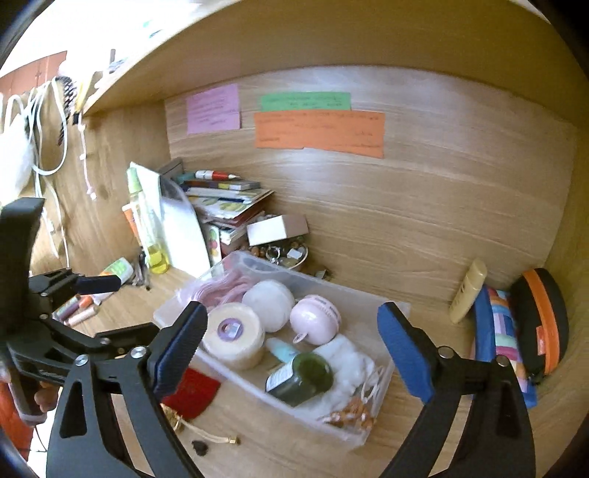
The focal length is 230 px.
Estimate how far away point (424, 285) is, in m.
0.326
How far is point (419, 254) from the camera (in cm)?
31.1
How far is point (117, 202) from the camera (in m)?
0.376
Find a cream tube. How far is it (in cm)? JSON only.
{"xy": [468, 290], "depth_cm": 24.3}
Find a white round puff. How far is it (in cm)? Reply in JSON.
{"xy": [269, 299], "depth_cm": 27.1}
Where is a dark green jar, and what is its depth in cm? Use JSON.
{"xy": [306, 379], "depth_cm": 15.4}
